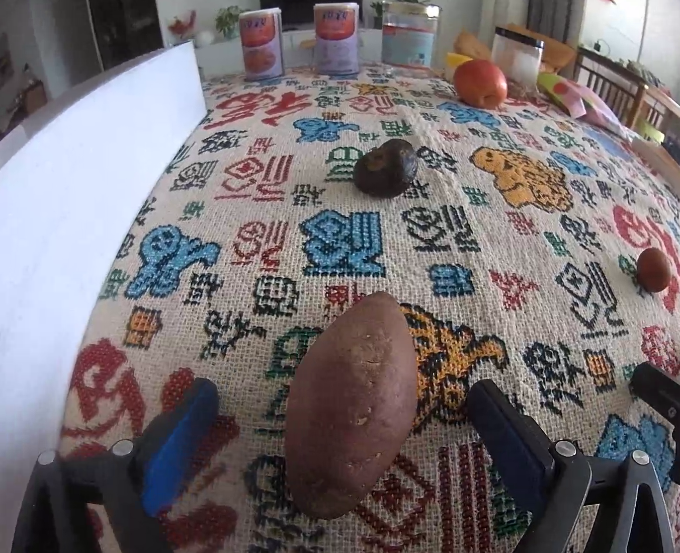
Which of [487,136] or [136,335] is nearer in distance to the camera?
[136,335]

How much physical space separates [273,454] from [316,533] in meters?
0.033

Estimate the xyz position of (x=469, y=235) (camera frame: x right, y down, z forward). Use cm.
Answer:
(7.4, -2.4, 16.5)

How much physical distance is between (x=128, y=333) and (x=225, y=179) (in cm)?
12.9

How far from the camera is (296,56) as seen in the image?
216.5 centimetres

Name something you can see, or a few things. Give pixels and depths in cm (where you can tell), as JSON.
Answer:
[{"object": "sweet potato", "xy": [352, 405], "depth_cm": 7.7}, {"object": "white board", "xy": [43, 244]}, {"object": "tablecloth", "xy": [445, 244], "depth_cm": 16.2}]

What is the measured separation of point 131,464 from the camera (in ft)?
0.181

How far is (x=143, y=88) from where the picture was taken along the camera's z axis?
17.2 centimetres

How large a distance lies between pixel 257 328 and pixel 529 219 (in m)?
0.179

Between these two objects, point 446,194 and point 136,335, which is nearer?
point 136,335

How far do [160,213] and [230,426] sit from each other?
0.513 ft

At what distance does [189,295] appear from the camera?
143 mm

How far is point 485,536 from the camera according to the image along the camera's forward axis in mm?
71

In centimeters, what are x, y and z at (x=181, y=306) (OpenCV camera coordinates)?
(-7.8, 1.4, 13.8)

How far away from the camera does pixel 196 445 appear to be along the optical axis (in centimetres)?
8.6

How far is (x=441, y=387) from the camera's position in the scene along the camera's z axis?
4.39 inches

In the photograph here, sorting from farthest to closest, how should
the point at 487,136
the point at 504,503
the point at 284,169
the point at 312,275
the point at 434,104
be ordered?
the point at 434,104 → the point at 487,136 → the point at 284,169 → the point at 312,275 → the point at 504,503

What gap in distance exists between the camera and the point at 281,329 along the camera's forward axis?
0.130m
